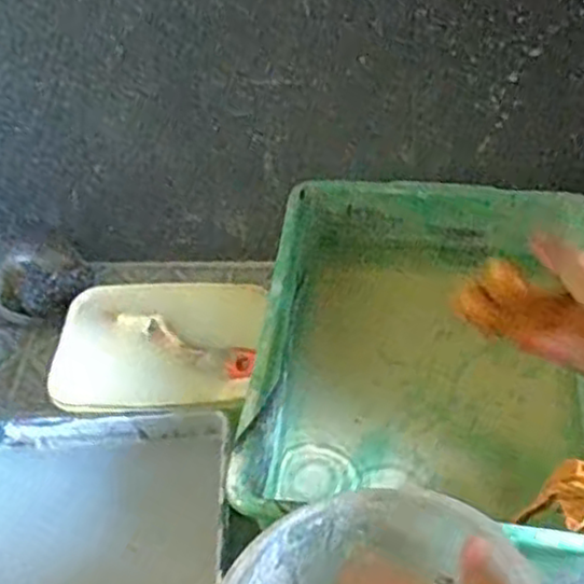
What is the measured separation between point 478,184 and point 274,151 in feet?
0.695

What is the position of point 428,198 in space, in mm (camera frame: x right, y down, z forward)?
(140, -95, 806)

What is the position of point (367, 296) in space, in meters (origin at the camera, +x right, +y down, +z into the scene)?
(0.080, 0.005, 0.825)

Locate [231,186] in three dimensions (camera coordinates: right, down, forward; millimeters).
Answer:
(-64, -112, 863)

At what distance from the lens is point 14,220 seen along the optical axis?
35.21 inches

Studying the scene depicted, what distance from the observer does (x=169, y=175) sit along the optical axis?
860 mm

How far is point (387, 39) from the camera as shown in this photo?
2.382 ft

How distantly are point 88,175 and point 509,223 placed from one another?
44.4 cm

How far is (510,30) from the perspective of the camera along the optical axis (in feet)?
2.314

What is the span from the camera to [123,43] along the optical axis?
754mm

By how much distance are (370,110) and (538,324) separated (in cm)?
39.3

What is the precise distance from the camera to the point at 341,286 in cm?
82.9

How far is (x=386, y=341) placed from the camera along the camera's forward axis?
0.801 m

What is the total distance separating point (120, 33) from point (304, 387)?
363mm

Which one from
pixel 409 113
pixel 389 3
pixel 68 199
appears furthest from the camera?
pixel 68 199

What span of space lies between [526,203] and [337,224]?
0.198 metres

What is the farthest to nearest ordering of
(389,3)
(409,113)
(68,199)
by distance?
(68,199) → (409,113) → (389,3)

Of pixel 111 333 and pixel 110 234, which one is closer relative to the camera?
pixel 111 333

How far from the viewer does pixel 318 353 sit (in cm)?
78.7

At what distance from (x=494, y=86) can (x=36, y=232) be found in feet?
1.687

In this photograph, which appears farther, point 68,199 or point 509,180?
point 68,199

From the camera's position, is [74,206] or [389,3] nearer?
[389,3]

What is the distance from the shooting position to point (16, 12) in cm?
74.1
